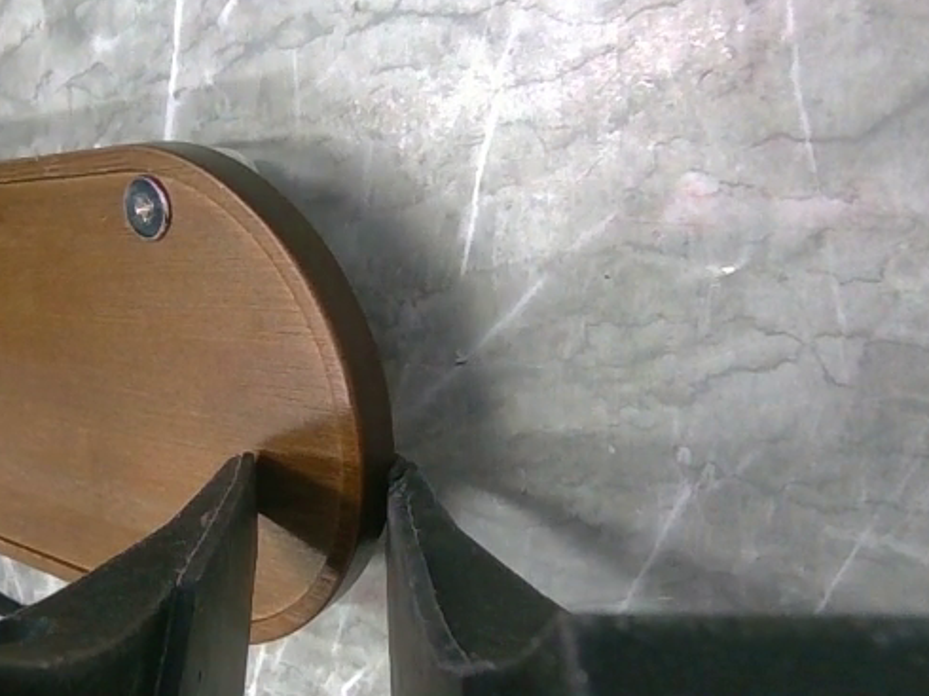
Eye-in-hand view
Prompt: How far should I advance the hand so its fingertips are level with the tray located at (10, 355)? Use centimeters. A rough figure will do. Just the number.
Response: 4

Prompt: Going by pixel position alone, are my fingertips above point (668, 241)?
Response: no

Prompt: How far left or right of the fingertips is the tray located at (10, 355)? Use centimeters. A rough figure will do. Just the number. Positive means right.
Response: -7

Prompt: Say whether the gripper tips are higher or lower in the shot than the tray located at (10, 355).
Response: lower

